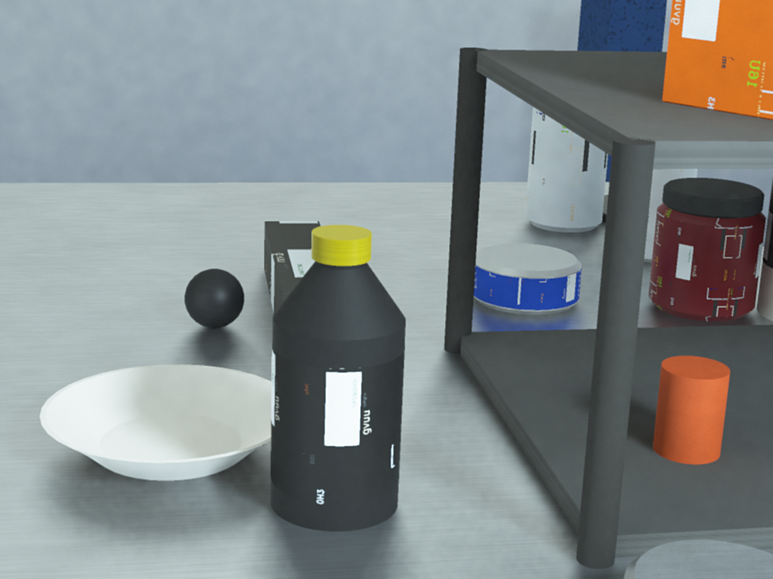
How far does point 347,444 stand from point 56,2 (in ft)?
10.961

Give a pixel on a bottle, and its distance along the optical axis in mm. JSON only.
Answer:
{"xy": [336, 390], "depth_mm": 666}

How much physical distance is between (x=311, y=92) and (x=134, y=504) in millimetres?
3302

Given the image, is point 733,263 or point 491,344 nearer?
point 491,344

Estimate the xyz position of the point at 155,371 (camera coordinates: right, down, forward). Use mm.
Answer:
(-142, 51, 832)

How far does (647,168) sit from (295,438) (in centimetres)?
22.0

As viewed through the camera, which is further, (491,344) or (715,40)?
(491,344)

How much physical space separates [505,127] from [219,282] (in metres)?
3.158

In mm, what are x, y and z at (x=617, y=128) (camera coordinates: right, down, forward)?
(108, -76, 637)

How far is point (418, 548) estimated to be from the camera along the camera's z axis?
26.57 inches

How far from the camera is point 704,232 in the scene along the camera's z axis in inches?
39.80

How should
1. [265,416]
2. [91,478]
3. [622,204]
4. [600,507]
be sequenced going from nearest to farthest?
[622,204] < [600,507] < [91,478] < [265,416]

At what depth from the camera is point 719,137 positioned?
62.5cm

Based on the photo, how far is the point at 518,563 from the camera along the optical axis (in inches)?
26.17

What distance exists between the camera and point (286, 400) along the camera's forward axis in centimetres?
67.9

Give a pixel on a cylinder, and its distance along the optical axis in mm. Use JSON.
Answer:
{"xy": [691, 409], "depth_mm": 744}

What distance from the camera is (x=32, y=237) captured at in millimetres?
1189

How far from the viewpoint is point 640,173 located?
1.979ft

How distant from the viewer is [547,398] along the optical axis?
33.01 inches
